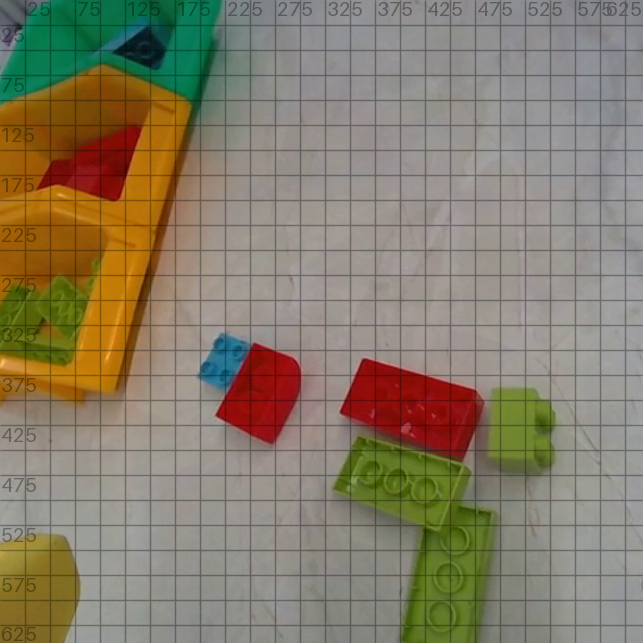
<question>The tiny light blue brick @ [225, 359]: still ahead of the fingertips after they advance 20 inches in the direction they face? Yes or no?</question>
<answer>no</answer>
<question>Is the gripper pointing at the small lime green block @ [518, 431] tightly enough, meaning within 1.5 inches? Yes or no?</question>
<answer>no</answer>
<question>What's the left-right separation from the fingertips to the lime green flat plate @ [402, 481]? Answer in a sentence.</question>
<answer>With respect to the gripper tips, the lateral displacement of the lime green flat plate @ [402, 481] is 0.9 inches to the right.</answer>
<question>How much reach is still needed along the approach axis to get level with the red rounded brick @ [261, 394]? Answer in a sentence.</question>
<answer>The forward distance from the fingertips along the approach axis to the red rounded brick @ [261, 394] is 8.1 inches.</answer>
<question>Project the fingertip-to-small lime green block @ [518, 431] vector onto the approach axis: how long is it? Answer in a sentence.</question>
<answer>The approach-axis offset between the TCP and the small lime green block @ [518, 431] is 5.2 inches.</answer>
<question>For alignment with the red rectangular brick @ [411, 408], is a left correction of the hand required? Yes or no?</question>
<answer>no</answer>
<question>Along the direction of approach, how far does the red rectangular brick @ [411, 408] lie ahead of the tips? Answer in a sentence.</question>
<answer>Counting only the direction the gripper points, the red rectangular brick @ [411, 408] is ahead of the jaw tips by 6.7 inches.</answer>
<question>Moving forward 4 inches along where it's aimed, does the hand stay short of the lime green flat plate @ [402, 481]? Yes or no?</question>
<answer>yes</answer>
